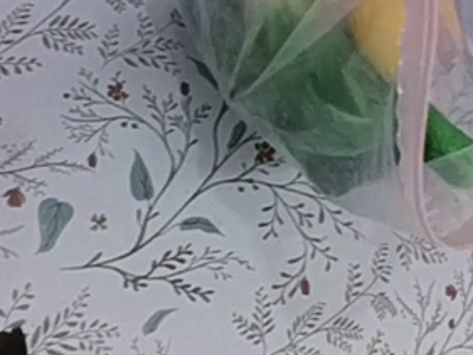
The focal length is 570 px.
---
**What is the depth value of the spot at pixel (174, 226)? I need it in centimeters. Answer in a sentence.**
The depth is 34.0 cm.

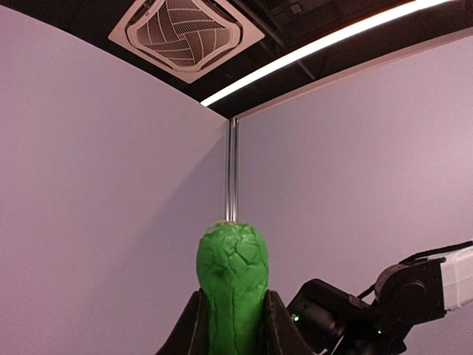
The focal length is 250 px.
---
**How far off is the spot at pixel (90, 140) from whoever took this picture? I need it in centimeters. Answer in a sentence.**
Its depth is about 51.4 cm.

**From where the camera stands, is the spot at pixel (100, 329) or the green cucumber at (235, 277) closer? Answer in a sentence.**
The green cucumber at (235, 277) is closer.

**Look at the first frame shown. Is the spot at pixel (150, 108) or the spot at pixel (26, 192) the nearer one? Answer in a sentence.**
That's the spot at pixel (26, 192).

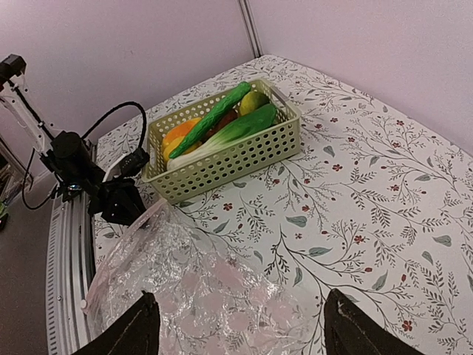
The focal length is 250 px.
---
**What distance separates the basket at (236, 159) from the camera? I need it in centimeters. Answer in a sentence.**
That's 43.0 cm.

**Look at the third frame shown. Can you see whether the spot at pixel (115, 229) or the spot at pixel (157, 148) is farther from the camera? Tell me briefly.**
The spot at pixel (157, 148).

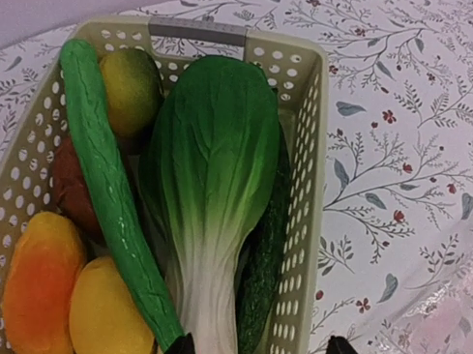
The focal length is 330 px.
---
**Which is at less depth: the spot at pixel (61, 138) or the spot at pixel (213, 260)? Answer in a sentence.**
The spot at pixel (213, 260) is closer.

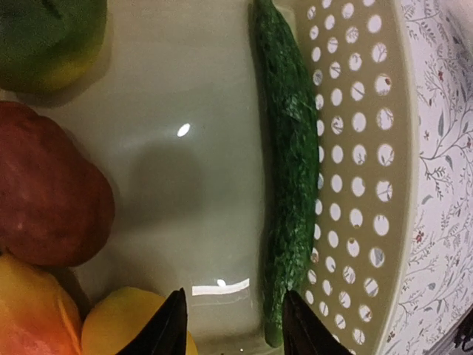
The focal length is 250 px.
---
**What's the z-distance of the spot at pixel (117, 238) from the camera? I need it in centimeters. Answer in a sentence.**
I'd estimate 12.7 cm.

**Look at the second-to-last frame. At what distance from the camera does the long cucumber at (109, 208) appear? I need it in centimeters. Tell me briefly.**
17.9 cm, roughly.

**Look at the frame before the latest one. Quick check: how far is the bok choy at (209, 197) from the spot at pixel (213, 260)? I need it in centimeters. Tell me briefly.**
~3.8 cm

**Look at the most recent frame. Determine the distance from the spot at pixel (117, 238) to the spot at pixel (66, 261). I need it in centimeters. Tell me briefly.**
About 4.2 cm, straight-line.

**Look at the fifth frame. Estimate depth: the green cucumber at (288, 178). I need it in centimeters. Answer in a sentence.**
It's roughly 12.7 cm from the lens.

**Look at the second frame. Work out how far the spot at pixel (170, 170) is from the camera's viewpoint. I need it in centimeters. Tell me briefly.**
Depth: 67.5 cm.

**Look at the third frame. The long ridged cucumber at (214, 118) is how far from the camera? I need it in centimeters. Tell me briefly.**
Approximately 49.1 cm.

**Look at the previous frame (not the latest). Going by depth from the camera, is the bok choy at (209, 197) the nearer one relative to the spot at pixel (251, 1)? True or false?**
True

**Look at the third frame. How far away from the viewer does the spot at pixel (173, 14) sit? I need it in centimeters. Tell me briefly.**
Around 71.7 cm.

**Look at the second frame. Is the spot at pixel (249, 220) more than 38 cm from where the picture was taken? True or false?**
True

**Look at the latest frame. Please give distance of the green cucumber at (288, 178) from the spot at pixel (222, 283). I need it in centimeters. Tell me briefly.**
Roughly 7.7 cm in a straight line.

